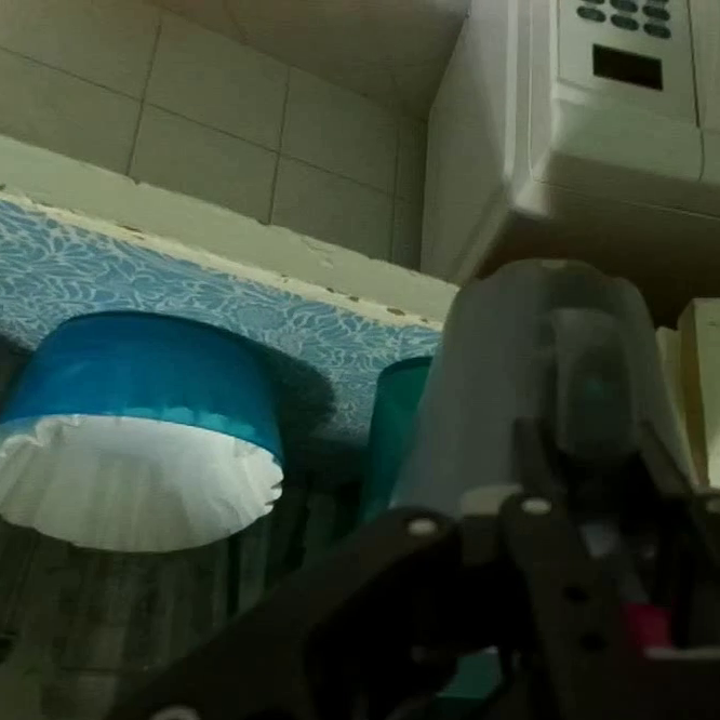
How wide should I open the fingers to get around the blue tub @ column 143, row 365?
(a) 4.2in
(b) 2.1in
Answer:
(a)
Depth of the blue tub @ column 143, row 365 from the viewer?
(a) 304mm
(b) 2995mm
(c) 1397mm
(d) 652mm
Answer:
(a)
